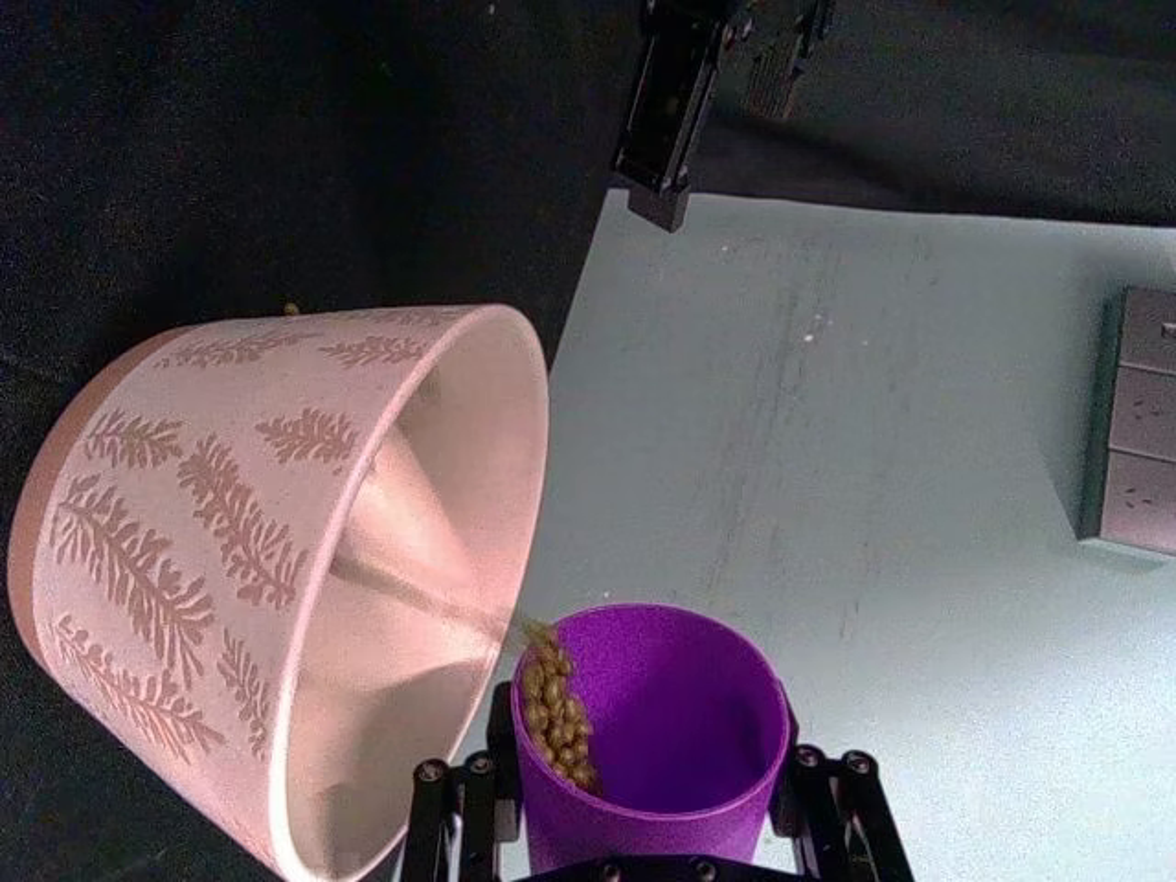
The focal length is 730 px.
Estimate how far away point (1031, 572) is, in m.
0.706
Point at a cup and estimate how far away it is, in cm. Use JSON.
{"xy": [653, 743], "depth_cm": 16.7}
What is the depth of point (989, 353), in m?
0.764
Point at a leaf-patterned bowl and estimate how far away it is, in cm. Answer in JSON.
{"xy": [166, 533], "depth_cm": 12.7}
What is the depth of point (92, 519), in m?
0.135
